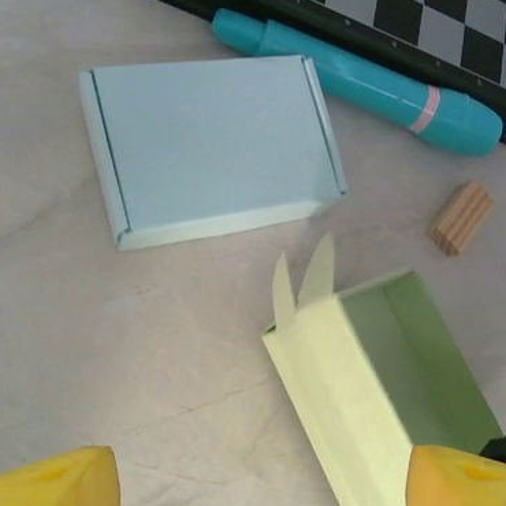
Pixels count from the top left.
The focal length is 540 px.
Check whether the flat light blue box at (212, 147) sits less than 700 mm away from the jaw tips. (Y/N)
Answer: Y
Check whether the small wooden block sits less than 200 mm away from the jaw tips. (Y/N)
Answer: N
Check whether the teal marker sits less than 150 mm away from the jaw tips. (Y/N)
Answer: N
